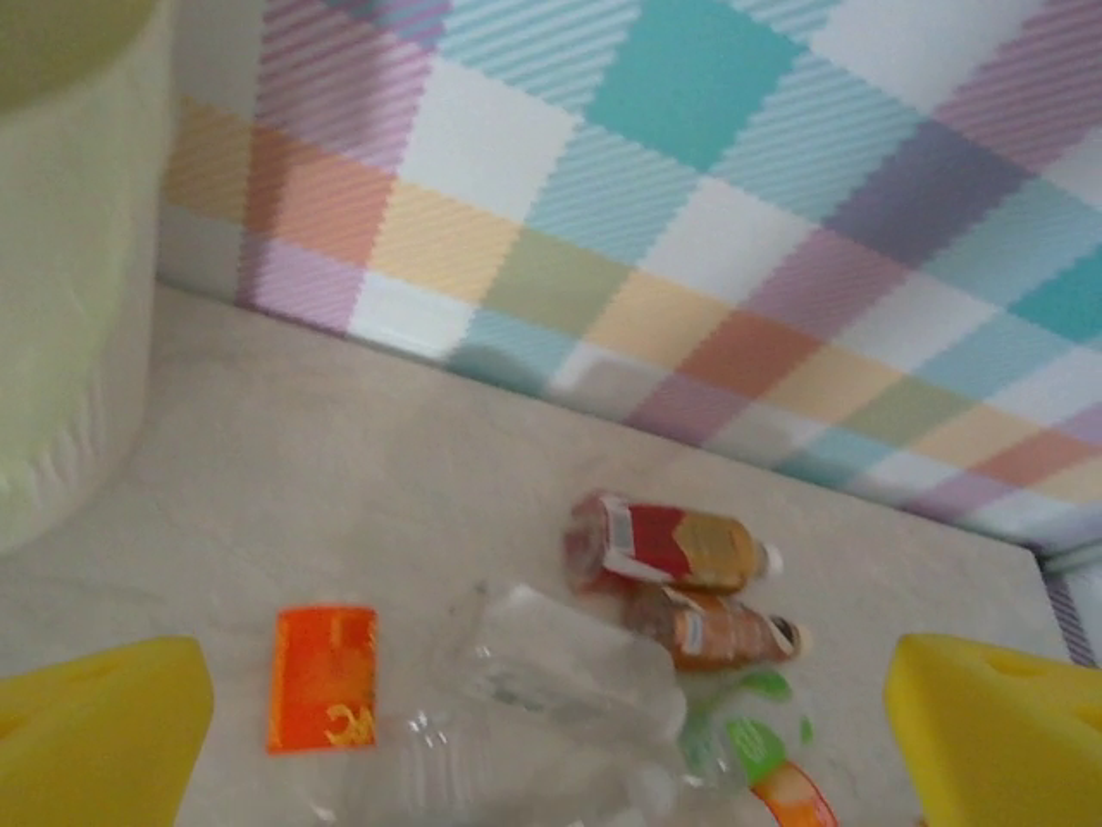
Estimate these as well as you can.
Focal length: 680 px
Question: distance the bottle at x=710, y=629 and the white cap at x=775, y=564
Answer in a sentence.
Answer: The direct distance between the bottle at x=710, y=629 and the white cap at x=775, y=564 works out to 113 millimetres.

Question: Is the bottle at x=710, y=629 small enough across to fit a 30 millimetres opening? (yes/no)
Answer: No.

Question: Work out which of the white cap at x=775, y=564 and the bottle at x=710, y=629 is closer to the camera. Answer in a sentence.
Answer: In this photo, of the white cap at x=775, y=564 and the bottle at x=710, y=629, the one closer to the camera is the bottle.

